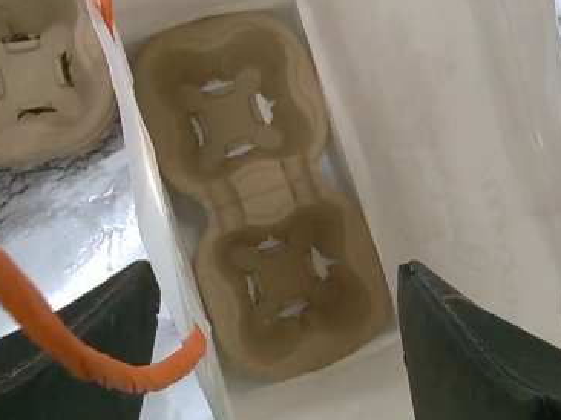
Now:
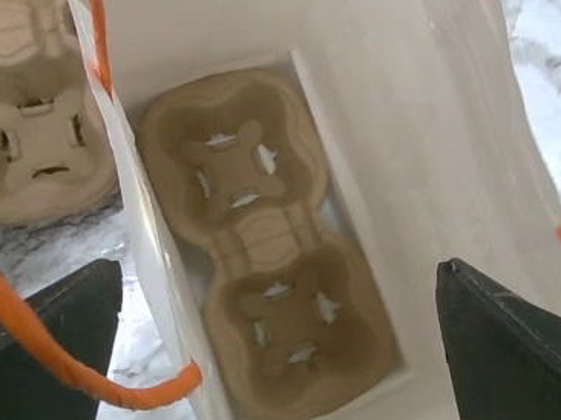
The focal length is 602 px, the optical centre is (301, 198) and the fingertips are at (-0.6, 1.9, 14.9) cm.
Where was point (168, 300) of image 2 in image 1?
[173, 264]
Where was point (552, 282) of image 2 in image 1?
out of view
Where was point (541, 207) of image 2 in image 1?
out of view
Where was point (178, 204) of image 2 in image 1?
[171, 152]
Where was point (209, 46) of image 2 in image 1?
out of view
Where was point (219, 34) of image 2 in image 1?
out of view
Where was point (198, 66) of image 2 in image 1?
[196, 6]
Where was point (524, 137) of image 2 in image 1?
out of view
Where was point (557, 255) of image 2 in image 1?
out of view
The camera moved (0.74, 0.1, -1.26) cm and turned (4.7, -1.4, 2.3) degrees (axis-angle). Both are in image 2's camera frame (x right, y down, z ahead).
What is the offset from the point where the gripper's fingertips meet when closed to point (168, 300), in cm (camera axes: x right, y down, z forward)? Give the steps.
Same point in image 1: (173, 264)
Lens distortion: small
Corrected for the turn = (173, 264) rotated by (-4.7, 1.4, -2.3) degrees = (191, 319)
Disparity in x = 191 - 168 = 23 px
Pixels from centre = 191 - 301 = -110 px
Depth = (focal length · move right - pixels from centre · move ahead) / disparity = (602 · 0.74 - (-110) · (-1.26)) / 23 = (445.48 - 138.6) / 23 = 306.88 / 23 = 13.3 cm
Right of the camera = (x - centre x) · depth / focal length = (168 - 301) · 13.3 / 602 = -2.9 cm
Down from the camera = (y - centre y) · depth / focal length = (300 - 198) · 13.3 / 602 = 2.3 cm
Offset = (right, down, depth) - fingertips = (-2.9, 2.3, 13.3) - (-0.6, 1.9, 14.9) = (-2.3, 0.4, -1.6) cm
Between the fingers? maybe
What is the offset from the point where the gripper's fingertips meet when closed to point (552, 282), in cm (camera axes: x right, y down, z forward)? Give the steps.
Same point in image 1: out of view, so can't triangulate
Depth ≈ 18.4 cm
Right of the camera = (x - centre x) · depth / focal length = (552 - 301) · 18.4 / 602 = 7.7 cm
Down from the camera = (y - centre y) · depth / focal length = (282 - 198) · 18.4 / 602 = 2.6 cm
Offset = (right, down, depth) - fingertips = (7.7, 2.6, 18.4) - (-0.6, 1.9, 14.9) = (8.3, 0.7, 3.5) cm
Between the fingers? no
